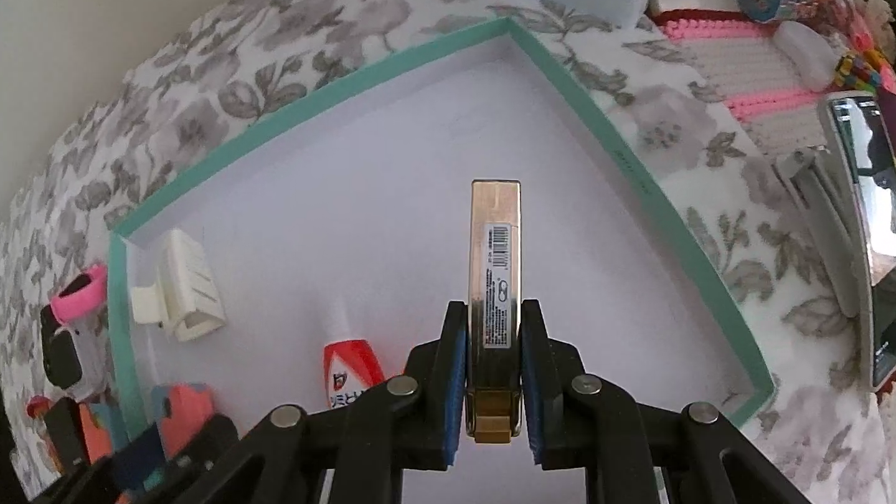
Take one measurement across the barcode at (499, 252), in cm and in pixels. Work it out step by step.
Physical span: about 1.3 cm
Edges: (499, 267), (500, 226)
Span in the image = sqrt((500 - 499)^2 + (267 - 226)^2) = 41 px
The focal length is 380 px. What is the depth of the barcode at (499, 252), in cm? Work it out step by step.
Depth = focal length * physical span / span in the image = 380 * 1.3 / 41 = 12.0 cm
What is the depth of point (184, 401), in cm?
12.4
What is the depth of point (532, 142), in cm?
19.7
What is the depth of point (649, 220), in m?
0.167
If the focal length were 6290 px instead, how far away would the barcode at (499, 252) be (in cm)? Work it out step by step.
Depth = focal length * physical span / span in the image = 6290 * 1.3 / 41 = 199.4 cm
